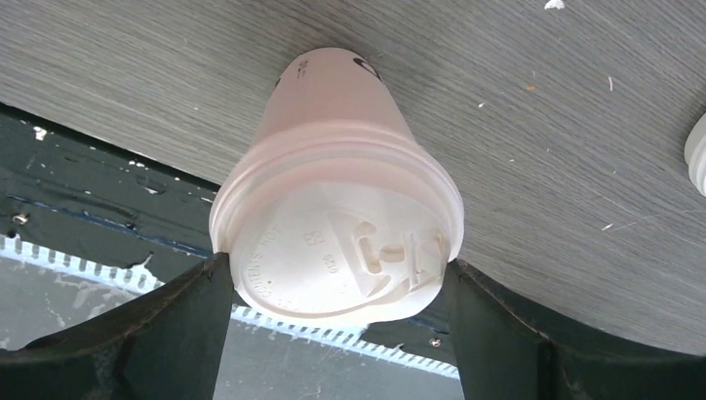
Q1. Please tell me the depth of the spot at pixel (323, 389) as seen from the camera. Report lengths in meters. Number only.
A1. 0.452

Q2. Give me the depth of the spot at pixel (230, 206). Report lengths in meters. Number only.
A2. 0.133

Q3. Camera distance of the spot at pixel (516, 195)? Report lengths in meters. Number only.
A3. 0.302

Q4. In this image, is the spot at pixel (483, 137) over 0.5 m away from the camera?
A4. nope

